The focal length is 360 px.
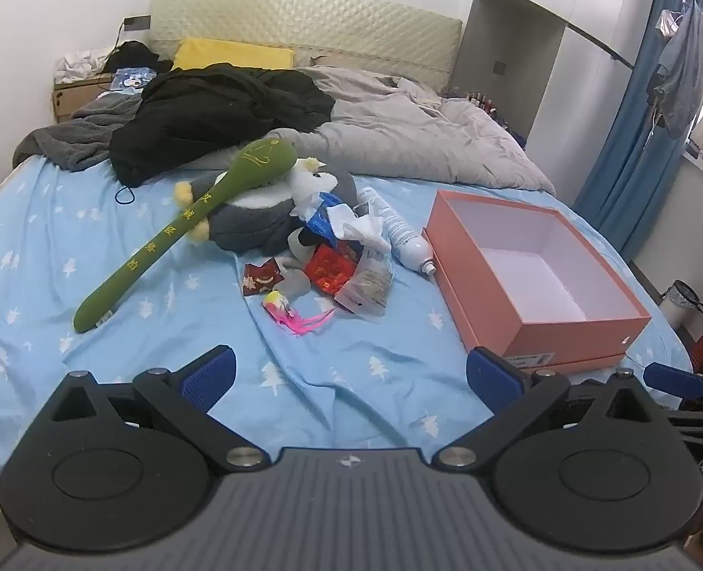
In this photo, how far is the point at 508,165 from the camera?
106.7 centimetres

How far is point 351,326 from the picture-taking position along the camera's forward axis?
1.629 ft

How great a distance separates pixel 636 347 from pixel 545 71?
5.955 feet

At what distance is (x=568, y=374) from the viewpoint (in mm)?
481

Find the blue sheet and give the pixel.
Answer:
(40, 253)

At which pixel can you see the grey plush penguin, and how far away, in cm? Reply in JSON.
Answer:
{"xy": [256, 214], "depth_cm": 53.3}

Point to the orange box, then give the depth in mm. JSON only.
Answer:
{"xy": [535, 272], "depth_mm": 691}

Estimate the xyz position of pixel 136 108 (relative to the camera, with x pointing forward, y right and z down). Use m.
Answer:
(0.909, -0.700, -0.562)

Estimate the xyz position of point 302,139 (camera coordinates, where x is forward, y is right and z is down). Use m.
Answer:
(0.770, -0.112, -0.331)

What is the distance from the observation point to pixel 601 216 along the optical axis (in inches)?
83.04

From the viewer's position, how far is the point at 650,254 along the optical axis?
1844mm

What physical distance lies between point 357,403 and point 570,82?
2229mm

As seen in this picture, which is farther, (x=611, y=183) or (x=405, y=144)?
(x=611, y=183)

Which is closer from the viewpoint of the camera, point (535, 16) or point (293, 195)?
point (293, 195)

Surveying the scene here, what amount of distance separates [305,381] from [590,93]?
2.402 m

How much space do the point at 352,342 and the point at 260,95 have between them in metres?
0.637

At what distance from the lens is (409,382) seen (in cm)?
43.8

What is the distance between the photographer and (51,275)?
0.428 metres

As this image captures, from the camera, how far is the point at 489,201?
0.656 metres

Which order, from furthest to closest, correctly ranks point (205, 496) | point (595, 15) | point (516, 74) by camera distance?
point (516, 74), point (595, 15), point (205, 496)
